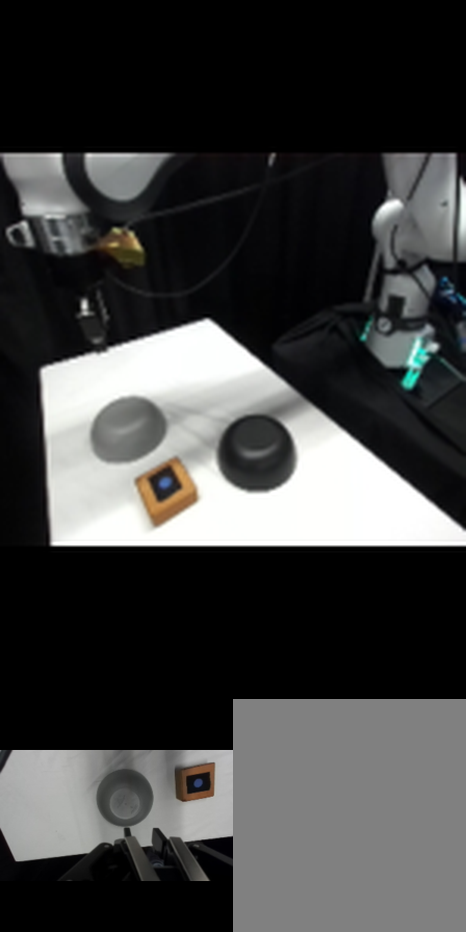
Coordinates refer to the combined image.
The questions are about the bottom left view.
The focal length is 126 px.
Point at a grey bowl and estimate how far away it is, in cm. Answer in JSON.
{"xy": [125, 798], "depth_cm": 33.9}
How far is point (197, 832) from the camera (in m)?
0.429
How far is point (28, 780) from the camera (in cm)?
37.9
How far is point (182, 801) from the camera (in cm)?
36.1
